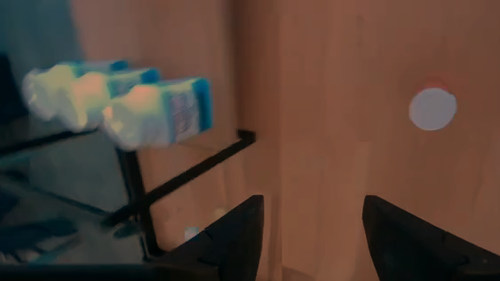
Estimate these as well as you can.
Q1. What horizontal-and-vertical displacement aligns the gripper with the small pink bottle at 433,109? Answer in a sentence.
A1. Go 8.1 centimeters right and 2.5 centimeters up.

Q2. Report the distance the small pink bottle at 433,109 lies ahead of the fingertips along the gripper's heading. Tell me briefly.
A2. Roughly 8.2 centimeters ahead of the tips.

